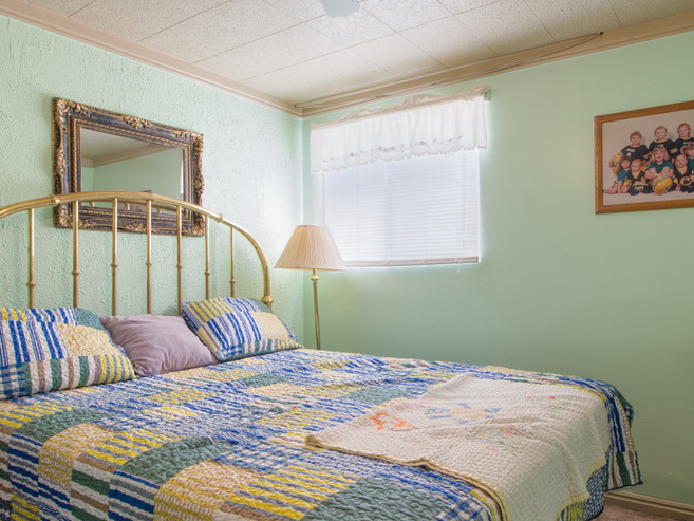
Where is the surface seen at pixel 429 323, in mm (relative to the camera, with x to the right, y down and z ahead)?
(535, 405, 3207)

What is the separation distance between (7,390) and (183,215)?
1398mm

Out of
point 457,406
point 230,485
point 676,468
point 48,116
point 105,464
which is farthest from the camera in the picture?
point 48,116

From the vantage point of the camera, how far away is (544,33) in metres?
2.61

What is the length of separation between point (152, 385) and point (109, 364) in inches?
9.2

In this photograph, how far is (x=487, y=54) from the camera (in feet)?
9.52

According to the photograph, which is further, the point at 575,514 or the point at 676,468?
the point at 676,468

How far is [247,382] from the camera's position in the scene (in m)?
2.22

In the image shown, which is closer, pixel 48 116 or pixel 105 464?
pixel 105 464

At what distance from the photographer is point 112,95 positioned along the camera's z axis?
2924mm

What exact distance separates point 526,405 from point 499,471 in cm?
55

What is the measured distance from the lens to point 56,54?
8.92 ft

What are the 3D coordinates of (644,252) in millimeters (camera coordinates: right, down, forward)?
(1496, -44, 2392)

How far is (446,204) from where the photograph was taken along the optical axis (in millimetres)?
3153

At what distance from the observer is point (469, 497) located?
1019 millimetres

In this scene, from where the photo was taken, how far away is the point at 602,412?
1712 mm

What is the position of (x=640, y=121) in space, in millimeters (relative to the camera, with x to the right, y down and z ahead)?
(1472, -700, 2413)

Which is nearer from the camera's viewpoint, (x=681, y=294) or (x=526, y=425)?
(x=526, y=425)

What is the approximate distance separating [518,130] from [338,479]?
2.33 m

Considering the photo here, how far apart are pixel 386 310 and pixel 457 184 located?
96 centimetres

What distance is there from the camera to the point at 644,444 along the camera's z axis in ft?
7.71

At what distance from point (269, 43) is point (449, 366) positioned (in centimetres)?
195

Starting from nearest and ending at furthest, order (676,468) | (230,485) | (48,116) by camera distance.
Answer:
(230,485) < (676,468) < (48,116)
